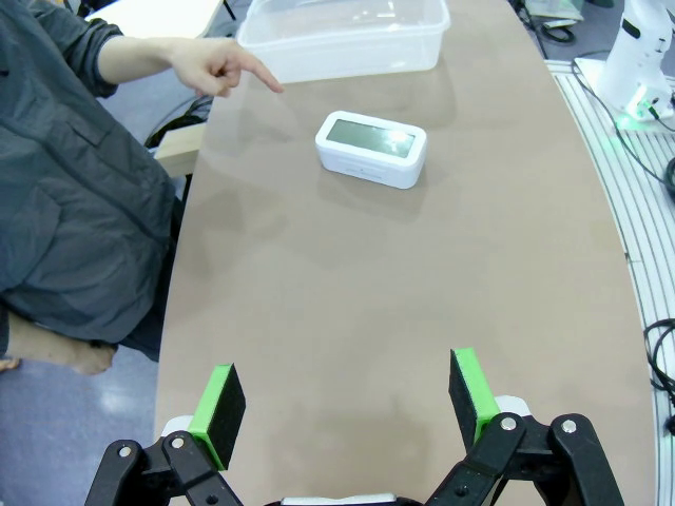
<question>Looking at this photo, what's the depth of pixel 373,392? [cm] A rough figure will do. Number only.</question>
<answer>39</answer>
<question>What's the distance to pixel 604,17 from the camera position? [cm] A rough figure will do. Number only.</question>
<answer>192</answer>
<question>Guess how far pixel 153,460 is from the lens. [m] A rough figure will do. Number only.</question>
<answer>0.09</answer>
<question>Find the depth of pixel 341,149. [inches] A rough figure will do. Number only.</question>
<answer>18</answer>
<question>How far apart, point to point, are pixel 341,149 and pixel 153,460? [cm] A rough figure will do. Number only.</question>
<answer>43</answer>
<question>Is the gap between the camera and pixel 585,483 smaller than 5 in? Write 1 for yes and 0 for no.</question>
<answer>1</answer>
